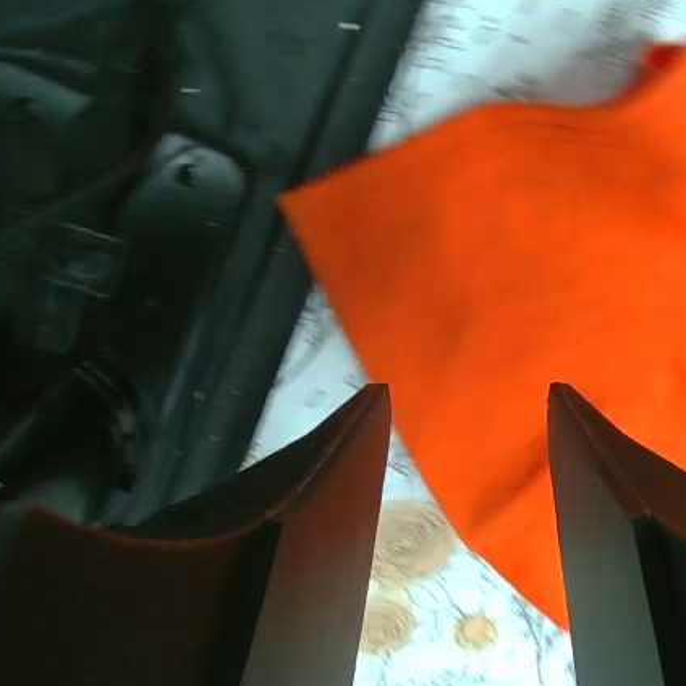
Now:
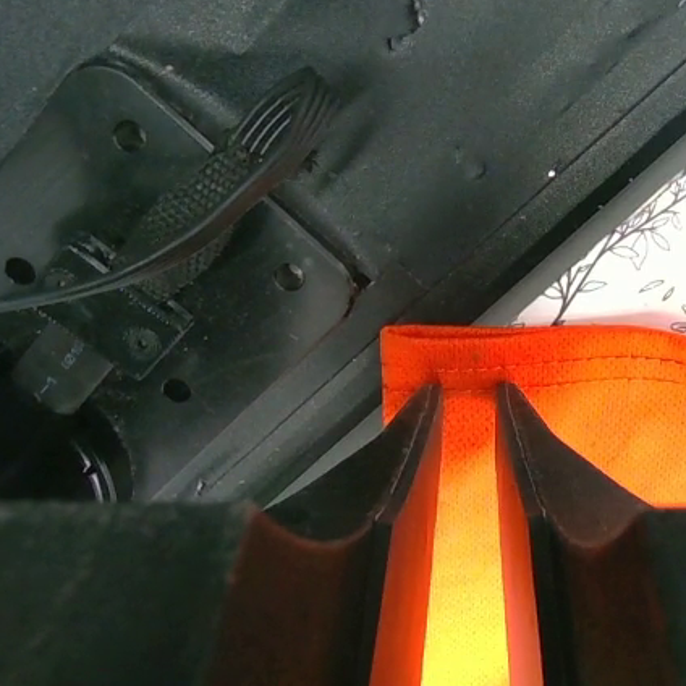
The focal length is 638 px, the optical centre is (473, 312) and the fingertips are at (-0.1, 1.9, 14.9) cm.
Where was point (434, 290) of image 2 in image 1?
[309, 154]
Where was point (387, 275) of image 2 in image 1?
[267, 155]
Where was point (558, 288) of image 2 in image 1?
[398, 112]
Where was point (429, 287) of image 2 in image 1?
[302, 151]
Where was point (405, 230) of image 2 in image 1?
[265, 114]
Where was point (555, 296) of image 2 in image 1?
[399, 119]
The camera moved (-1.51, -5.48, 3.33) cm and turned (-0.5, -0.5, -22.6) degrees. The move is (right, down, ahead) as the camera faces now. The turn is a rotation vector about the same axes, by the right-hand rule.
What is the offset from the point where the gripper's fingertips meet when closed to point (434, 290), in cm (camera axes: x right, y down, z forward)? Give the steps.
Same point in image 1: (309, 154)
Lens distortion: small
With the camera's turn undone = (309, 154) rotated by (0.5, 0.5, 22.6) degrees = (389, 99)
Shift in y = 99 - 290 = -191 px
Pixels from centre = 99 - 312 = -213 px
Depth = (focal length * move down - pixels from centre * move ahead) / shift = (638 * (-5.48) - (-213) * 3.33) / (-191) = (-3496.24 - (-709.29)) / (-191) = -2786.95 / (-191) = 14.6 cm
Right of the camera = (x - centre x) * depth / focal length = (434 - 473) * 14.6 / 638 = -0.9 cm
Down from the camera = (y - centre y) * depth / focal length = (290 - 312) * 14.6 / 638 = -0.5 cm
From the fingertips = (right, down, depth) - fingertips = (-0.9, -0.5, 14.6) - (-0.1, 1.9, 14.9) = (-0.8, -2.4, -0.3) cm
If I closed now, would that point be between the fingertips? no
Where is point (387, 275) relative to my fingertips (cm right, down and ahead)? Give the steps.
Same point in image 1: (267, 155)
Lens distortion: small
With the camera's turn undone = (267, 155) rotated by (0.5, 0.5, 22.6) degrees = (350, 83)
Shift in y = 83 - 275 = -192 px
Pixels from centre = 83 - 312 = -229 px
Depth = (focal length * move down - pixels from centre * move ahead) / shift = (638 * (-5.48) - (-229) * 3.33) / (-192) = (-3496.24 - (-762.57)) / (-192) = -2733.67 / (-192) = 14.2 cm
Right of the camera = (x - centre x) * depth / focal length = (387 - 473) * 14.2 / 638 = -1.9 cm
Down from the camera = (y - centre y) * depth / focal length = (275 - 312) * 14.2 / 638 = -0.8 cm
From the fingertips = (right, down, depth) - fingertips = (-1.9, -0.8, 14.2) - (-0.1, 1.9, 14.9) = (-1.8, -2.7, -0.7) cm
If I closed now, would that point be between the fingertips? no
